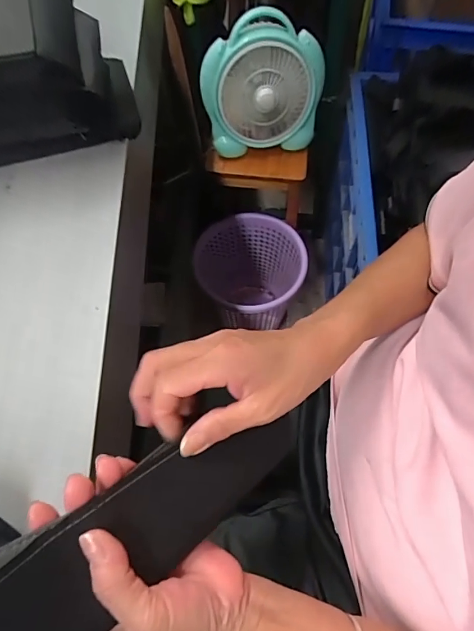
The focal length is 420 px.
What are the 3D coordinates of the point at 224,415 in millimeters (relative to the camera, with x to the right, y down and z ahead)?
(-8, 69, 278)

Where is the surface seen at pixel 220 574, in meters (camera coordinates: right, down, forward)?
(-0.010, 0.174, 0.264)

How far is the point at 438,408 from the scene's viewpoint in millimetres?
281

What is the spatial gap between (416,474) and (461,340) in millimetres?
108

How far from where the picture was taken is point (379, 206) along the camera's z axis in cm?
91.5

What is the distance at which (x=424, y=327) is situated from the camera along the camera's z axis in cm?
32.2

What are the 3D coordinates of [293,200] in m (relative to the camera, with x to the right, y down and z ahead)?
(0.176, -0.341, 1.319)

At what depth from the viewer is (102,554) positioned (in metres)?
0.23

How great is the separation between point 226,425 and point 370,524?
165mm

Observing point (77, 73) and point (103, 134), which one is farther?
point (103, 134)

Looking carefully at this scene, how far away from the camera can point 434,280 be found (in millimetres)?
368

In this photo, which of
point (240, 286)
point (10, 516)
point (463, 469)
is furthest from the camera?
point (240, 286)

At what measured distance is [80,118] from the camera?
508 mm

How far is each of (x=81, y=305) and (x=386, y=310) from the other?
459 mm

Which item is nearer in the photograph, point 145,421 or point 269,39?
point 145,421

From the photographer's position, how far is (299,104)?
0.91 metres

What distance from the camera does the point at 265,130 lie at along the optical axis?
3.095ft

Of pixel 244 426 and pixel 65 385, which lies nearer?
pixel 244 426

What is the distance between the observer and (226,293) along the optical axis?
1.24 meters

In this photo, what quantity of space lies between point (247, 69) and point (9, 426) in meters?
0.76

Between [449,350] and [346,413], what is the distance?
15.9 centimetres

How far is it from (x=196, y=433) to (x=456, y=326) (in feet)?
0.61

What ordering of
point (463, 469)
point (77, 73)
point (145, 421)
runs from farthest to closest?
1. point (77, 73)
2. point (145, 421)
3. point (463, 469)
